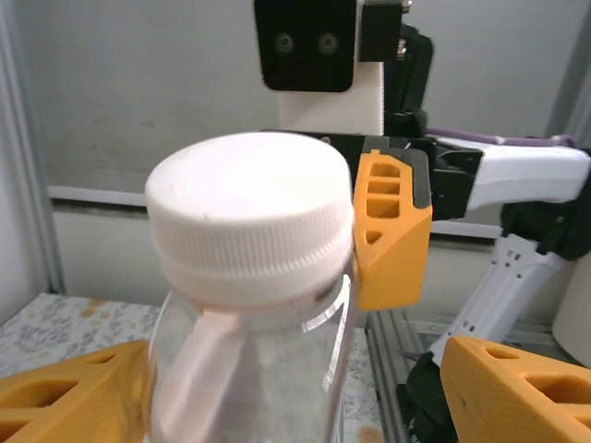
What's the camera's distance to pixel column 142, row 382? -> about 8.7 centimeters
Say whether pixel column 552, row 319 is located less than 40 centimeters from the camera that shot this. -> no
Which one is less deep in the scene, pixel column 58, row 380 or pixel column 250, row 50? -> pixel column 58, row 380
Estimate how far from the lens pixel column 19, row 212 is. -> about 76.1 centimeters
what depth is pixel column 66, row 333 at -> about 67.9 centimeters
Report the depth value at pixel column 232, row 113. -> about 72.6 centimeters
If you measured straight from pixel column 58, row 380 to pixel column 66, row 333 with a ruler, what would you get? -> about 73.8 centimeters
